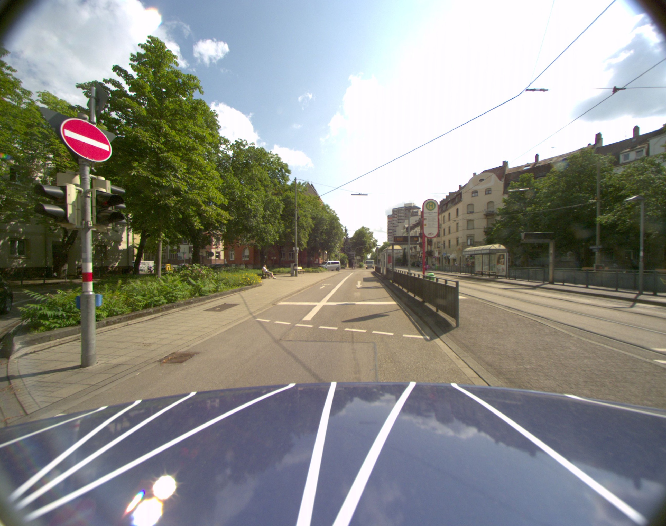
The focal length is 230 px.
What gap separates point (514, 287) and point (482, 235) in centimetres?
4047

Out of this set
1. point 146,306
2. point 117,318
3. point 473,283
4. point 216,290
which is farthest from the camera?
point 473,283

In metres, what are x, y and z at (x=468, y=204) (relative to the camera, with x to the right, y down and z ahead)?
(29.02, -13.17, 50.68)

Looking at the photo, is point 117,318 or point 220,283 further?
point 220,283

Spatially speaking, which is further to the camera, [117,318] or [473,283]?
[473,283]

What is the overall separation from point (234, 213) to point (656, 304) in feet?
73.3

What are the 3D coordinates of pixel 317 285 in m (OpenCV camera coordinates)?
(-1.26, 1.49, 17.33)

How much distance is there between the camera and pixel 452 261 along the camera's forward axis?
57.2 metres

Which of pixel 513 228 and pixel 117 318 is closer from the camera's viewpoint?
pixel 117 318

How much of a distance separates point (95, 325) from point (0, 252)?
947 inches

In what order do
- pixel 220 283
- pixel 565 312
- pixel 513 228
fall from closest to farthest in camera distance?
pixel 565 312, pixel 220 283, pixel 513 228

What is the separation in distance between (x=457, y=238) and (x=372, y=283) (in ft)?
150

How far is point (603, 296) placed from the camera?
994cm

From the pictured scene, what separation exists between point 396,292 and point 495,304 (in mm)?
4075

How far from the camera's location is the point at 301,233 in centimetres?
2886

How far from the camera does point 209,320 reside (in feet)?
23.3

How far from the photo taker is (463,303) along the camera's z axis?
8.18m

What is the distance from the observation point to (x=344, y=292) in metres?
12.6

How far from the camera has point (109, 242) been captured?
27009 millimetres

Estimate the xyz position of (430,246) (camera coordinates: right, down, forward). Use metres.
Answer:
(31.44, -6.15, 76.69)

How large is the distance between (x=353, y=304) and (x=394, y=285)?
6656mm

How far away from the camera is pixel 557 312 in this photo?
758 centimetres

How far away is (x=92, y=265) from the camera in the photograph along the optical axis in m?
25.3
